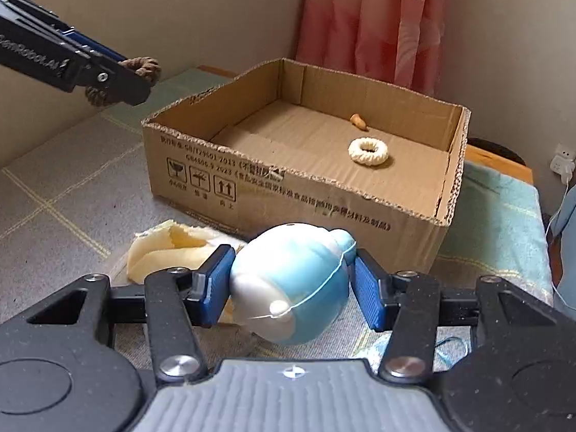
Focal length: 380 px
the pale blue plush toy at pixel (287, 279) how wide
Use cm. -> approx. 3.8cm
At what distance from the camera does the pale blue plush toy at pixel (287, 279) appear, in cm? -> approx. 11.1cm
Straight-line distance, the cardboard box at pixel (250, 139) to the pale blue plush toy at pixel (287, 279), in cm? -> approx. 30.5cm
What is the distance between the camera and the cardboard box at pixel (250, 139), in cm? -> approx. 40.6cm
